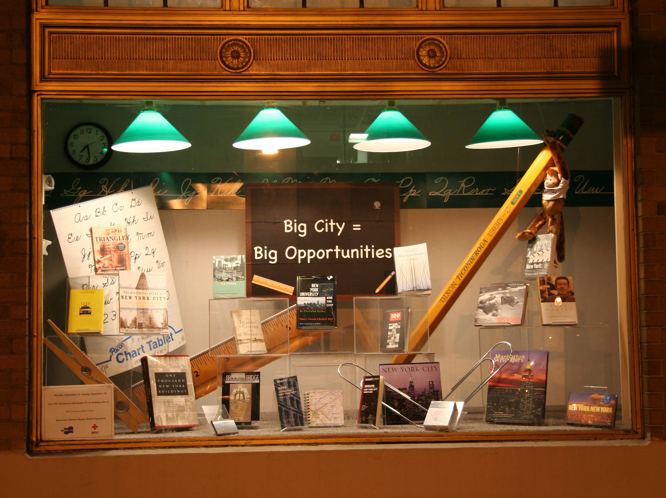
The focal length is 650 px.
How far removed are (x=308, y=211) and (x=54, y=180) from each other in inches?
56.6

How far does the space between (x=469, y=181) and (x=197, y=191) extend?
1.64 meters

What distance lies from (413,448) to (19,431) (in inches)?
77.8

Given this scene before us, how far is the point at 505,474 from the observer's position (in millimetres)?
3291

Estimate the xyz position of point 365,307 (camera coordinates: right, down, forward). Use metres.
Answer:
(0.19, 0.34, 3.76)

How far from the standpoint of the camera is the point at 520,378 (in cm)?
364

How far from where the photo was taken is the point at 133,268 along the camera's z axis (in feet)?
12.5

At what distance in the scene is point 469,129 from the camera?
3.85m

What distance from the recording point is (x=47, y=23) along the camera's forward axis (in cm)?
344

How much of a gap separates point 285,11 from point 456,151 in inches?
50.6

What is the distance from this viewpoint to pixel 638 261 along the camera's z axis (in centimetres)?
348

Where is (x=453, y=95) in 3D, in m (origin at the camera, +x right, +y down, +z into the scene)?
(0.66, -0.84, 3.57)

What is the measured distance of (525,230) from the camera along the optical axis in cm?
387

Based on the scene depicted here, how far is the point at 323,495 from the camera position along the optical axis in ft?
10.6

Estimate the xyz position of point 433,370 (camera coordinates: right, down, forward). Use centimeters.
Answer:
(58, 70, 371)

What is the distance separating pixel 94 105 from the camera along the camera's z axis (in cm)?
362

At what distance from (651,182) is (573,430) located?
1.39 metres

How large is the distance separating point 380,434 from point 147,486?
3.92 feet
